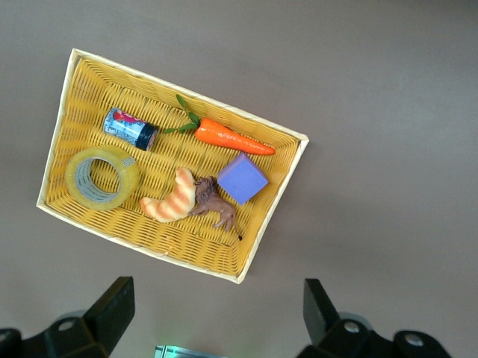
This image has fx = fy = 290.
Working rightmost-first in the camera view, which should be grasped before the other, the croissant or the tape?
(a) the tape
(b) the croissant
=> b
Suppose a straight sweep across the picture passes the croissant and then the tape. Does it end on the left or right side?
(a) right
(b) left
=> b
